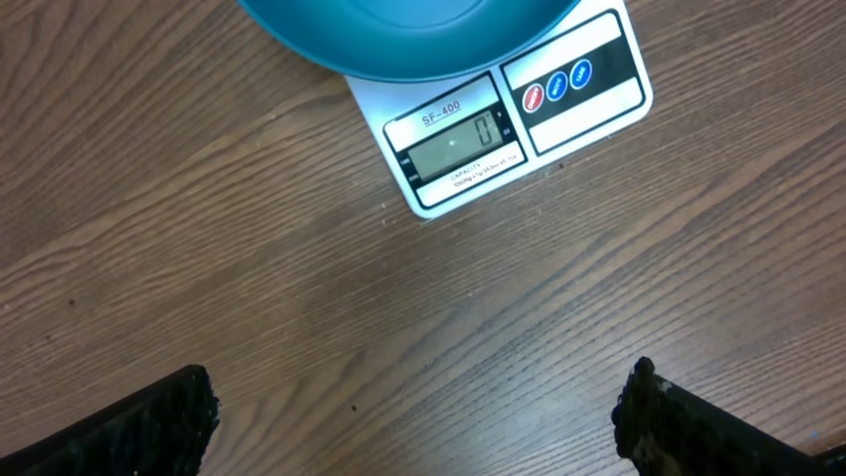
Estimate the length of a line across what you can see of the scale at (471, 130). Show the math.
Physical size ≈ 15.3 cm
Edge pixels: (382, 150), (642, 66)
Size in the image = √((642 − 382)² + (150 − 66)²) = 273 px
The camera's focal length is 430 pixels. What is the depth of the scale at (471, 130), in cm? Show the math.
Depth = focal length × physical size / size in the image = 430 × 15.3 / 273 = 24.1 cm
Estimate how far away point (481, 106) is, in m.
0.242
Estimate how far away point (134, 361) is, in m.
0.299
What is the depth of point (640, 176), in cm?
26.4
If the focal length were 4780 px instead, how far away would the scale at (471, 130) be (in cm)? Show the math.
Depth = focal length × physical size / size in the image = 4780 × 15.3 / 273 = 267.9 cm
